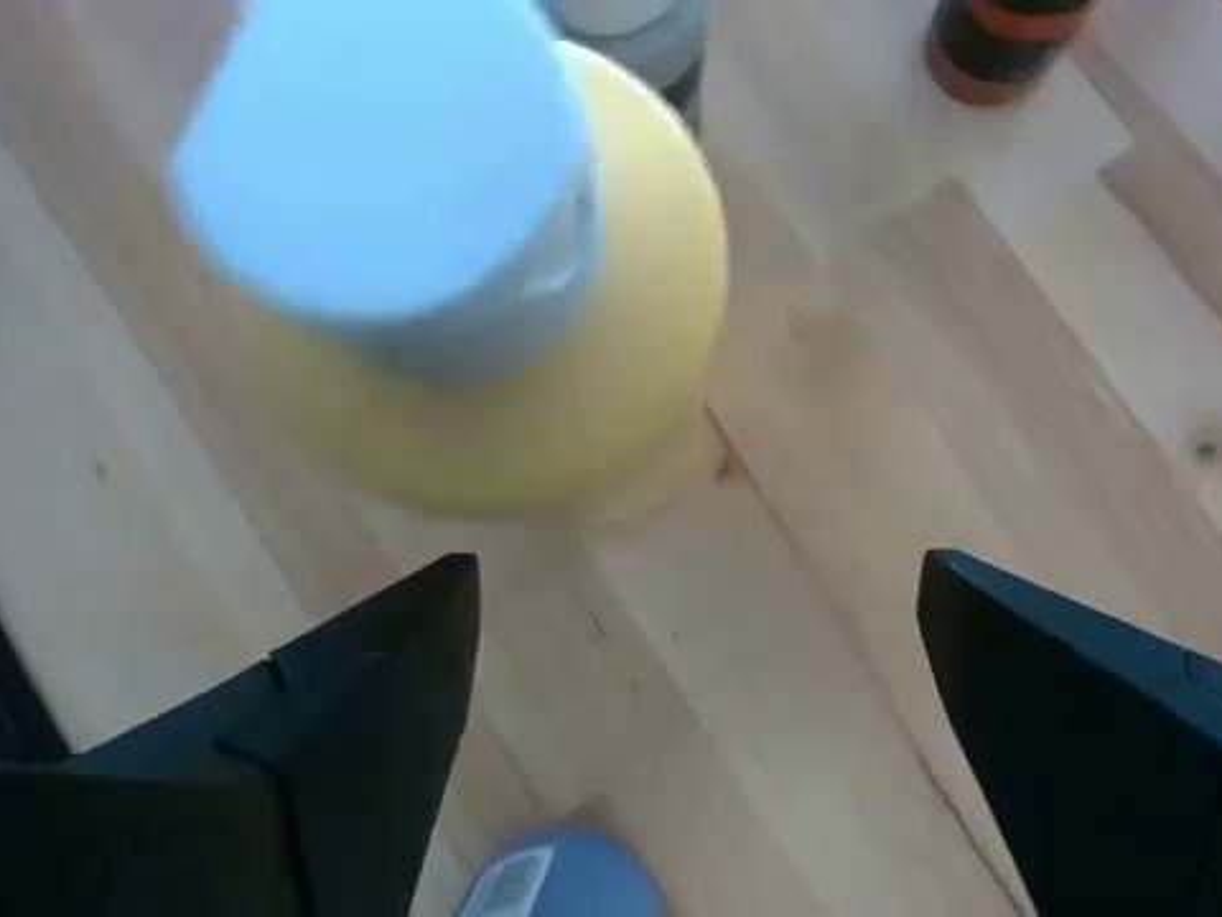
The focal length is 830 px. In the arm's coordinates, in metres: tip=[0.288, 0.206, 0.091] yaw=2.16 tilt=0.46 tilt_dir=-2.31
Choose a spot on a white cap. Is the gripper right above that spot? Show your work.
White cap: at (378, 174)
Where the gripper would land: (731, 556)
Offset right in the image ≈ -0.021 m
Offset up in the image ≈ 0.031 m
Image right, in the arm's axes = (cos(yaw), sin(yaw)) = (cos(2.16), sin(2.16)) = (-0.556, 0.831)
Image up, in the arm's axes = (-sin(yaw), cos(yaw)) = (-0.831, -0.556)
Move = offset right · image right + offset up · image up = -0.021 · (-0.556, 0.831) + 0.031 · (-0.831, -0.556) = (-0.014, -0.035) m
Goal = tip + move = (0.288, 0.206) + (-0.014, -0.035) = (0.274, 0.171) m
Distance to move = √((-0.014)² + (-0.035)²) = 0.038 m
Lined up (within 0.02 m)? 0.038 ≥ 0.02, so no
